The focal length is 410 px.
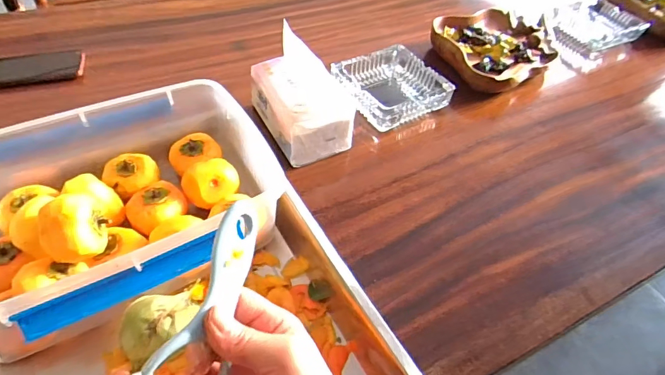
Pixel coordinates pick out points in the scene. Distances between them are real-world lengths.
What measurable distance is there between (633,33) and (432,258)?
2.570 ft

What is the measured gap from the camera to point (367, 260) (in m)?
0.478

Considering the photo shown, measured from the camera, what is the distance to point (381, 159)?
594mm

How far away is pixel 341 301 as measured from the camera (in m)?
0.412

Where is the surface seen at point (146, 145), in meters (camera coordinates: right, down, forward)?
(-0.243, -0.055, 0.534)

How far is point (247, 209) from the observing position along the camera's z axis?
279mm

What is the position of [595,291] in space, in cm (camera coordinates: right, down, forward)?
(31.7, 12.5, 49.0)

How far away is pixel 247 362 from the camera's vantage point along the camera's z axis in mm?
234

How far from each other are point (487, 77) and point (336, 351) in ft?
1.704

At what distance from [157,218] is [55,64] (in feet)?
1.409

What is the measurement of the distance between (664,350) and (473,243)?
1193 millimetres

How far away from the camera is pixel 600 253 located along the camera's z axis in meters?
0.523

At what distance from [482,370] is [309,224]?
22.7 cm

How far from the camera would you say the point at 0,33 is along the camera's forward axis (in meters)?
0.756

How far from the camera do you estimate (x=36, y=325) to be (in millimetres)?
326

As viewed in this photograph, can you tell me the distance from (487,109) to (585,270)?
0.317 m

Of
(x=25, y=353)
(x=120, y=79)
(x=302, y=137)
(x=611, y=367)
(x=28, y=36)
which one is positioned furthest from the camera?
(x=611, y=367)

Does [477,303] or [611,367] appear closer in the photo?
[477,303]

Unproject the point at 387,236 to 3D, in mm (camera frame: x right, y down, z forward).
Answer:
(68, 60, 502)

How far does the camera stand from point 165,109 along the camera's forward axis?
501 millimetres

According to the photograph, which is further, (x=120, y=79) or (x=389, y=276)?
(x=120, y=79)

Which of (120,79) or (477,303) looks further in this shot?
(120,79)

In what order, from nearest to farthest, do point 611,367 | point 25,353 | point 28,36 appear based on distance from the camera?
point 25,353 → point 28,36 → point 611,367
